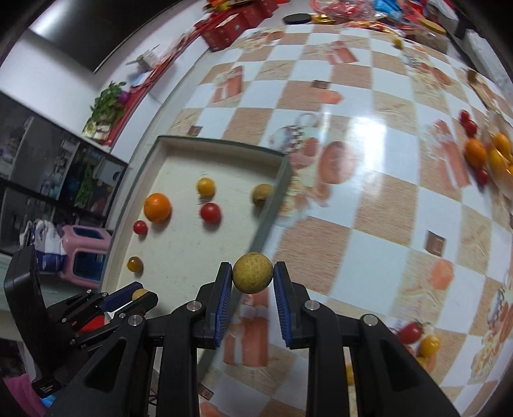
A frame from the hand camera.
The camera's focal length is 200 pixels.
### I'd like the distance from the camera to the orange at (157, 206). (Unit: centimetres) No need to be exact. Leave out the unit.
22

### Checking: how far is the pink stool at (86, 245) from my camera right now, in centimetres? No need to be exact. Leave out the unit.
83

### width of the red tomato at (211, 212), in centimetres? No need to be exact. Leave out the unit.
2

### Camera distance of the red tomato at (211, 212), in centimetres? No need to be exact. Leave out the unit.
20

